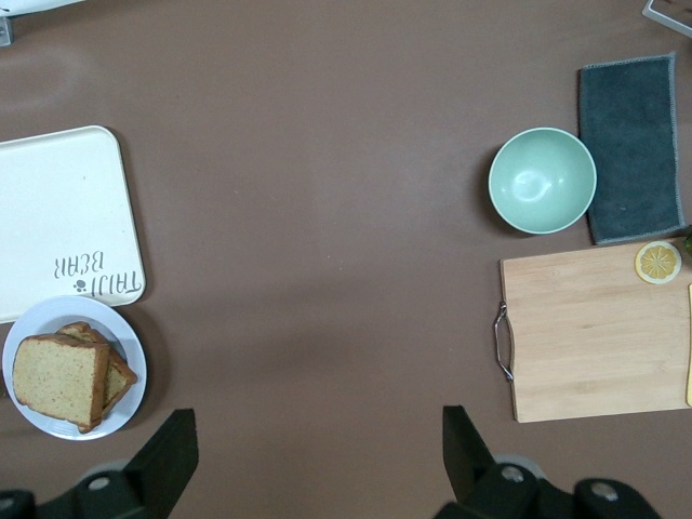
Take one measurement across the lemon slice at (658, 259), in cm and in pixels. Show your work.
Real size ≈ 5.8 cm
Opposite edges: (658, 241), (658, 283)
Apparent size = 283 − 241 = 42 px
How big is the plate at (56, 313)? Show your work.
Real size ≈ 22.0 cm
Opposite edges: (21, 315), (127, 420)
Apparent size = √((127 − 21)² + (420 − 315)²) = 149 px
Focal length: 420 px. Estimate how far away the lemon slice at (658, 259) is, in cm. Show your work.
Distance = focal length × real size / apparent size = 420 × 5.8 / 42 = 58.0 cm
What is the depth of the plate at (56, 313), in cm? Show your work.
Distance = focal length × real size / apparent size = 420 × 22.0 / 149 = 62.0 cm
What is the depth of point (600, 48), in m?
0.560
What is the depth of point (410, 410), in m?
0.614
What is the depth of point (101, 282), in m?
0.626
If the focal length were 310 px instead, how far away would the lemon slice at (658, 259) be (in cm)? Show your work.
Distance = focal length × real size / apparent size = 310 × 5.8 / 42 = 42.8 cm
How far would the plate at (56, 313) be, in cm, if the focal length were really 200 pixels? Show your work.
Distance = focal length × real size / apparent size = 200 × 22.0 / 149 = 29.5 cm
